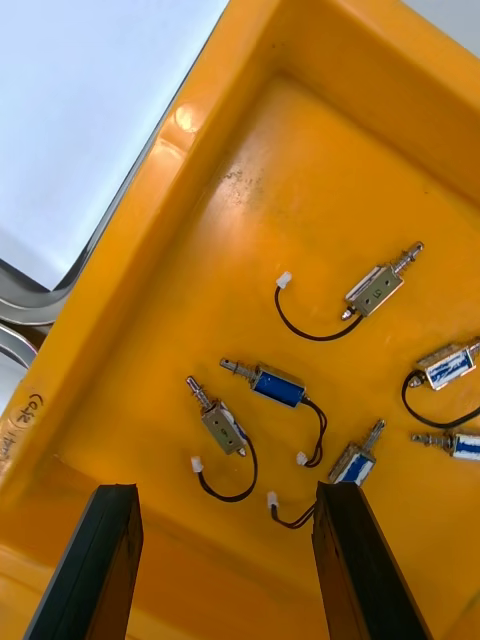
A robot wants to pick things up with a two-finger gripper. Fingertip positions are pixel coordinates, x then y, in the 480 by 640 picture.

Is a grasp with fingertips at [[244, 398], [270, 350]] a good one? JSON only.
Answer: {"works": true}

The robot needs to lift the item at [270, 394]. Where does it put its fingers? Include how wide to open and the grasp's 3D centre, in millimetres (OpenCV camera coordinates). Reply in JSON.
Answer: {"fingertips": [[247, 402], [273, 348]], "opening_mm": 37, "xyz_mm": [18, 40, 239]}

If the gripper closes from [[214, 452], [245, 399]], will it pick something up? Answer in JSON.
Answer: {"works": true}

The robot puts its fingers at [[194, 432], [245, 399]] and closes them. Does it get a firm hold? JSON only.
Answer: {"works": true}

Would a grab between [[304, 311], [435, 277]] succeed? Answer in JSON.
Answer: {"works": true}

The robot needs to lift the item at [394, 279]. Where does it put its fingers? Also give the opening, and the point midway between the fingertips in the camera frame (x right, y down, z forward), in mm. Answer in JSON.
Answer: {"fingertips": [[359, 258], [399, 302]], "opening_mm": 36, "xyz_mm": [87, -17, 230]}

